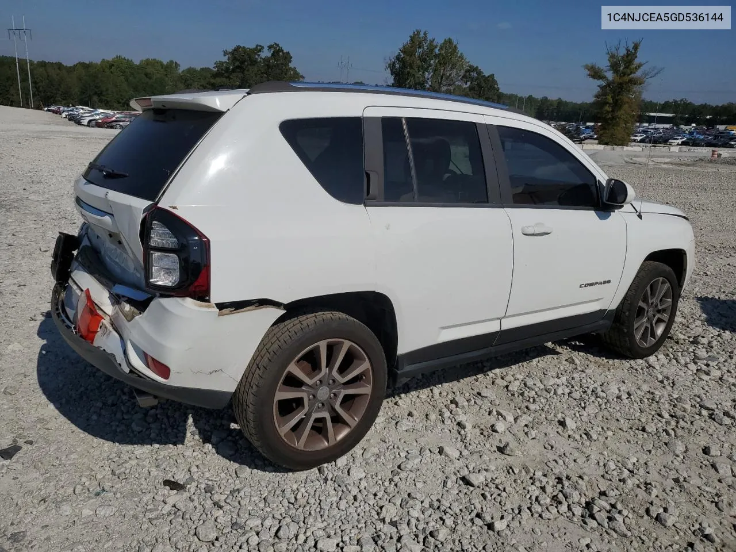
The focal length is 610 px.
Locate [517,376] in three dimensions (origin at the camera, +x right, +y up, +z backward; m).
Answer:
(1.13, -0.76, -4.66)

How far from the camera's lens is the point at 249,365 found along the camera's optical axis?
300 centimetres

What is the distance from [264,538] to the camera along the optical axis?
9.26ft

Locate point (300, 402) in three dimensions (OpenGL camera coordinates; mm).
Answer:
(-357, -670, -3244)

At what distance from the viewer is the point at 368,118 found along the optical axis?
3.38 metres

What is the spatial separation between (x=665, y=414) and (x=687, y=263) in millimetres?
1621

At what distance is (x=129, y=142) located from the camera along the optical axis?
3.42 meters

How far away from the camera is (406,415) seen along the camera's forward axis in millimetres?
3988

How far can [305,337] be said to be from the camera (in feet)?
9.93

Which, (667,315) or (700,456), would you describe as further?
(667,315)

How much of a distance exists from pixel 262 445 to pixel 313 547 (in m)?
0.56

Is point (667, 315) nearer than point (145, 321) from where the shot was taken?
No

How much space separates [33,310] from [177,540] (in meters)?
3.43

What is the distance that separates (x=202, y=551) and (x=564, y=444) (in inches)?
86.2

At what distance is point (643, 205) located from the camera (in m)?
4.74

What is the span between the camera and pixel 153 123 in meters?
3.37

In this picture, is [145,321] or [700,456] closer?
[145,321]

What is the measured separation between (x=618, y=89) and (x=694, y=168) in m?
19.5

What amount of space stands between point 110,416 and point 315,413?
55.9 inches

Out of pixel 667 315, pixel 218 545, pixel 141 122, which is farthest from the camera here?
pixel 667 315

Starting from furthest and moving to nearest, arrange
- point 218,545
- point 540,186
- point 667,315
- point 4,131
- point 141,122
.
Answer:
point 4,131 → point 667,315 → point 540,186 → point 141,122 → point 218,545

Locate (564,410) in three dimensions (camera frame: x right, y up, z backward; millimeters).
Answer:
(1334, -912, -4172)

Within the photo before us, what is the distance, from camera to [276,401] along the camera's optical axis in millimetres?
3078
